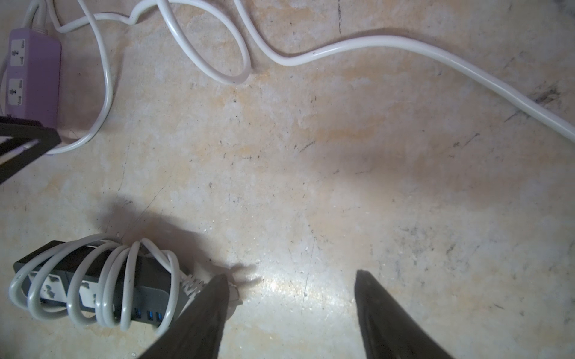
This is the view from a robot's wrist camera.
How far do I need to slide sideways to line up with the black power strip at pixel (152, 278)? Left: 5.4 in.
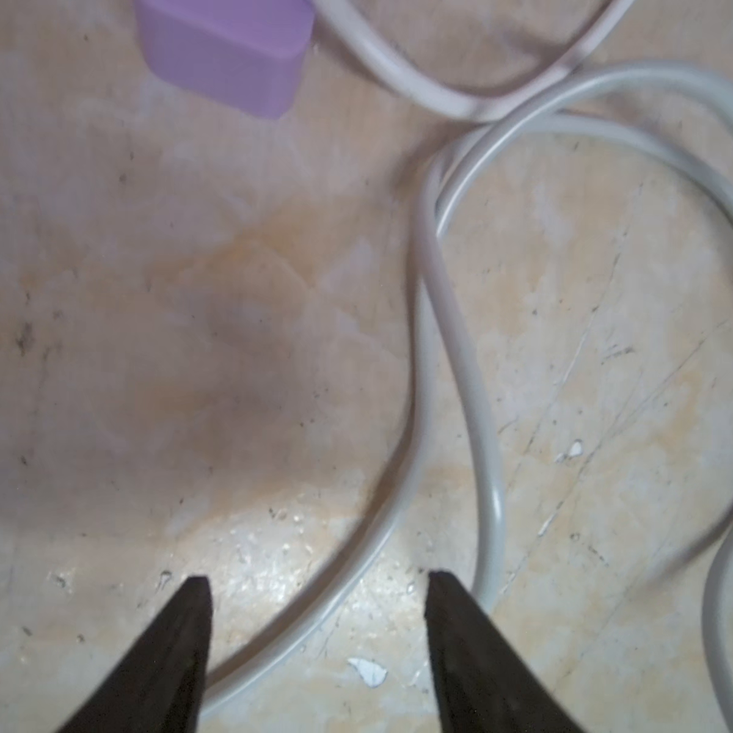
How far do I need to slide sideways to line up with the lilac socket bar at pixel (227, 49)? Left: 1.0 in.
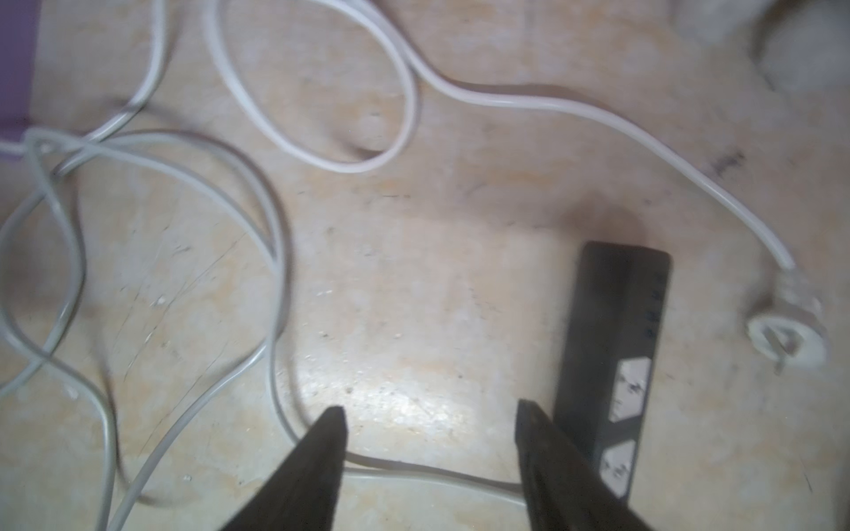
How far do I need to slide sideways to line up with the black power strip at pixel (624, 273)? Right: 4.5 in.
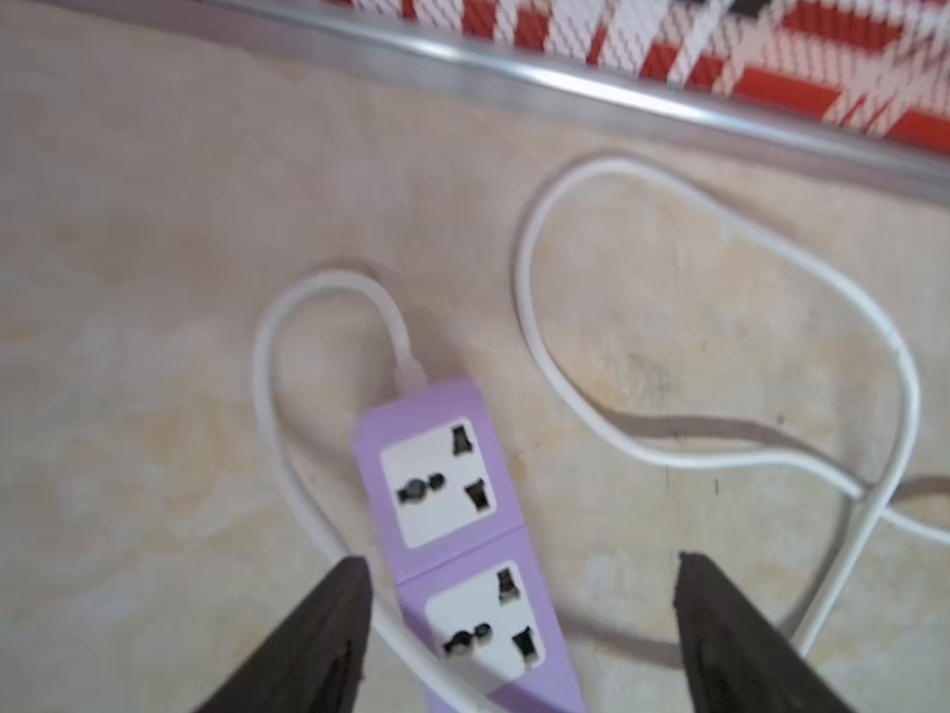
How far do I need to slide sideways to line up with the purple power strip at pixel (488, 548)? Left: 0.5 in.
